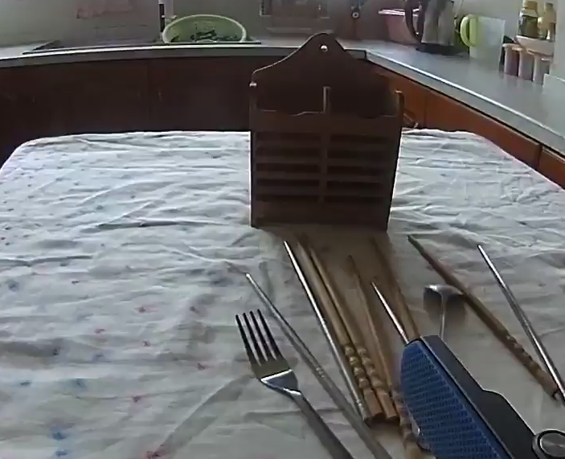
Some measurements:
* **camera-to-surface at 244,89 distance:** 155.2 cm
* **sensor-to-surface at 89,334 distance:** 32.1 cm
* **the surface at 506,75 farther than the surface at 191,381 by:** 100.5 cm
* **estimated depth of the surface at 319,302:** 38.0 cm
